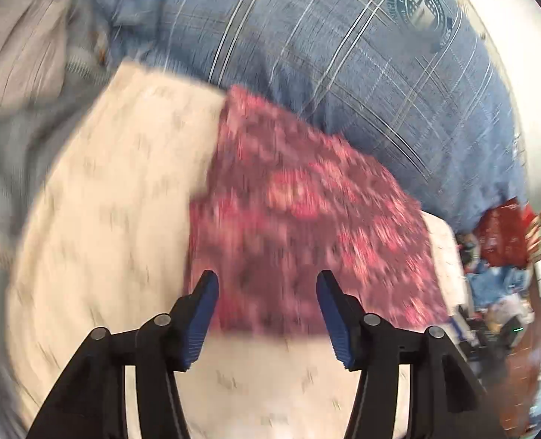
In this picture, how far from the camera is the spot at pixel <292, 298>, in cm?
Answer: ~14.2 centimeters
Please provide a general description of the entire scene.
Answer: A dark red, patterned piece of cloth lies on a pale, cream-coloured surface, with bluish denim-like material behind it and greyish material at the left. Two black gripper fingers extend into view from the bottom edge. Further reddish and dark items are partly visible at the right.
I need to know which of the spot at pixel <170, 339> and the spot at <353, 76> is farther from the camera.
Answer: the spot at <353, 76>
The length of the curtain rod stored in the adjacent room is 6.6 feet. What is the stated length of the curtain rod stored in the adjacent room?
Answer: The stated length of the curtain rod is 6.6 feet.
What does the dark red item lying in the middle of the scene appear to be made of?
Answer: Woven cloth
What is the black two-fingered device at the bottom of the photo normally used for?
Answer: It is normally used for grasping and holding objects.
